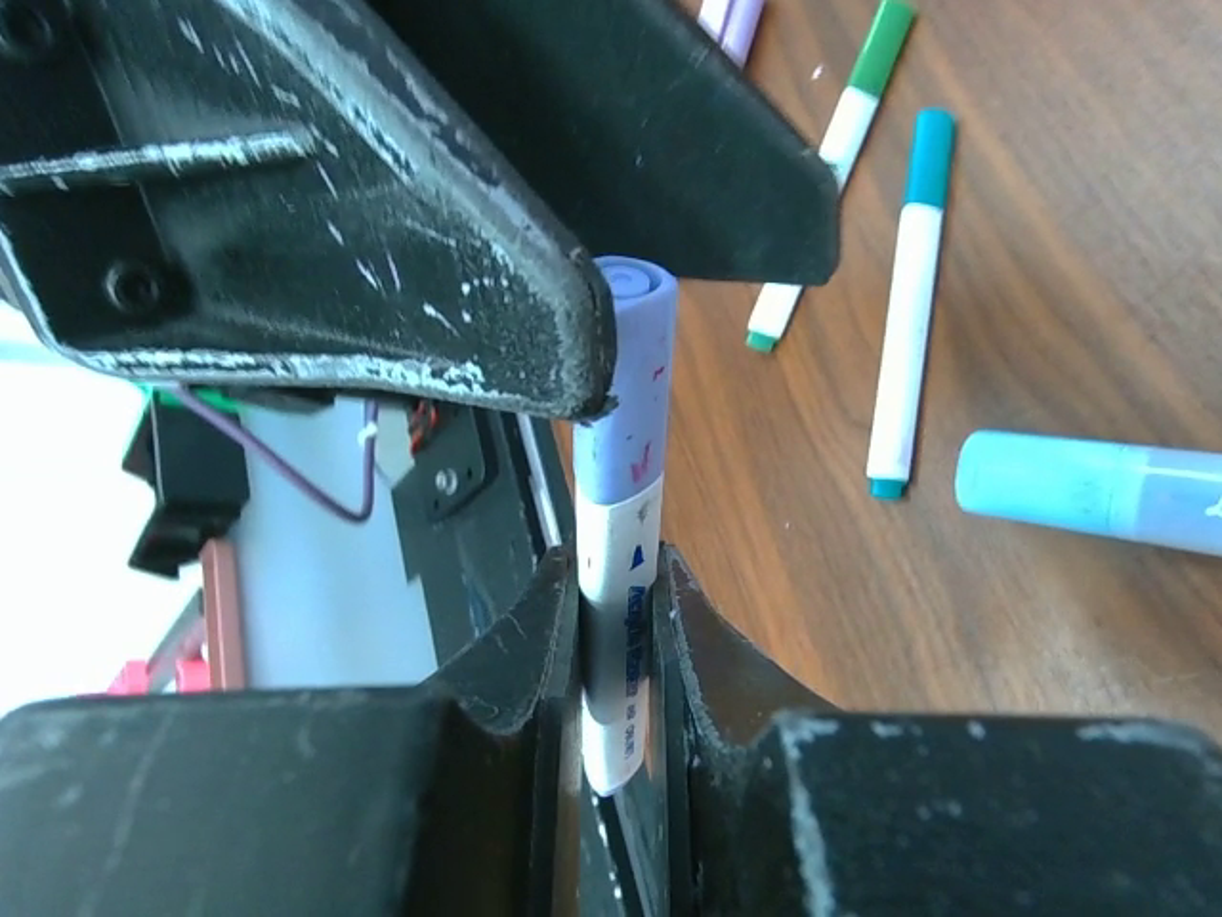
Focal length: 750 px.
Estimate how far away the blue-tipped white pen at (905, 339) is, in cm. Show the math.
Actual span ~ 12.2 cm
Edges: (884, 497), (937, 108)
Apparent span = sqrt((937 - 884)**2 + (497 - 108)**2) = 393 px
Depth = focal length * actual span / apparent span = 750 * 12.2 / 393 = 23.3 cm
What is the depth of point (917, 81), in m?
0.246
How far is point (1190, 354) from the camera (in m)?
0.188
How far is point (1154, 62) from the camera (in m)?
0.197
